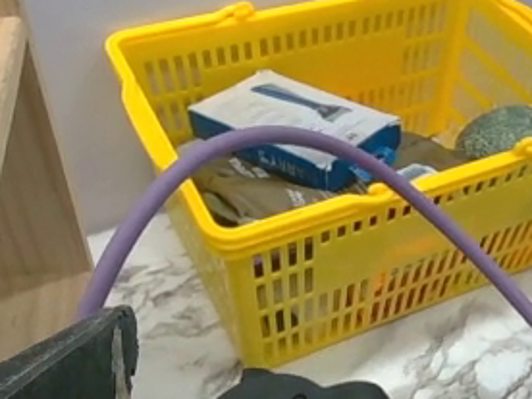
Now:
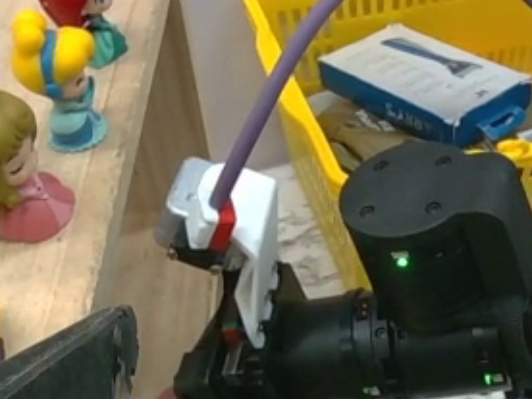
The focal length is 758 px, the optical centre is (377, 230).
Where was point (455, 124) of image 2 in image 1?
[327, 168]
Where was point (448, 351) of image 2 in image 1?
moved
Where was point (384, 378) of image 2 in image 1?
moved
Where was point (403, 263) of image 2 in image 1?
moved
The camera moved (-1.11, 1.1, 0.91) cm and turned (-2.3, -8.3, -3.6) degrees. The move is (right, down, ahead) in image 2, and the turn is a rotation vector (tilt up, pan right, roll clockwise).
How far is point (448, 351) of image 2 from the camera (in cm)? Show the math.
Match in image 1: it moved, so can't triangulate
Estimated depth: about 33.2 cm
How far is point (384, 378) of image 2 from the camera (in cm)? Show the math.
Match in image 1: it moved, so can't triangulate
Estimated depth: about 34.7 cm
